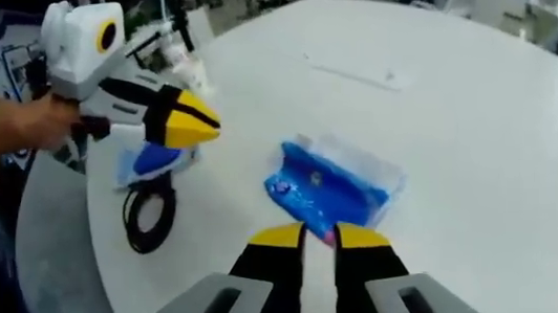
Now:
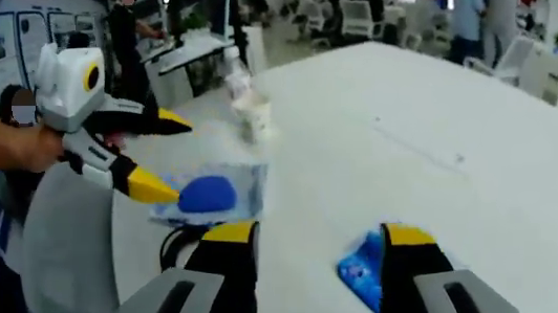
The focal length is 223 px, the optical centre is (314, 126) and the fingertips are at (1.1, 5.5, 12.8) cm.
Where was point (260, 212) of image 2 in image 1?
[198, 153]
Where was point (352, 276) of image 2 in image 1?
[280, 193]
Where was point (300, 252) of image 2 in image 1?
[233, 180]
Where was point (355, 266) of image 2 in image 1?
[281, 182]
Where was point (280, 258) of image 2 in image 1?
[216, 188]
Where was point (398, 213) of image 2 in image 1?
[328, 129]
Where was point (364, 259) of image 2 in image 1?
[290, 174]
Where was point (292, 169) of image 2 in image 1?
[226, 112]
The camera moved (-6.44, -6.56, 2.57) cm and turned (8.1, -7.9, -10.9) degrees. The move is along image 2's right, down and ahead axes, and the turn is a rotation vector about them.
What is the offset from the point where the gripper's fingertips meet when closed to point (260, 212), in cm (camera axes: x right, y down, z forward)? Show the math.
Match in image 1: (198, 153)
Lens distortion: too large to triangulate
Depth by eye ≈ 29.7 cm
Right of the camera ≈ -7.8 cm
Down from the camera ≈ 12.5 cm
Offset = (right, down, depth) - fingertips = (-7.8, 12.5, 29.7) - (1.1, 5.5, 12.8) = (-8.9, 7.0, 16.9) cm
Between the fingers? no
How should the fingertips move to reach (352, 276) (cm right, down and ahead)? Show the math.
Match in image 1: (280, 193)
Lens distortion: too large to triangulate
Depth by eye ≈ 20.2 cm
Right of the camera ≈ 4.2 cm
Down from the camera ≈ 16.7 cm
Offset = (right, down, depth) - fingertips = (4.2, 16.7, 20.2) - (1.1, 5.5, 12.8) = (3.1, 11.2, 7.4) cm
Between the fingers? no
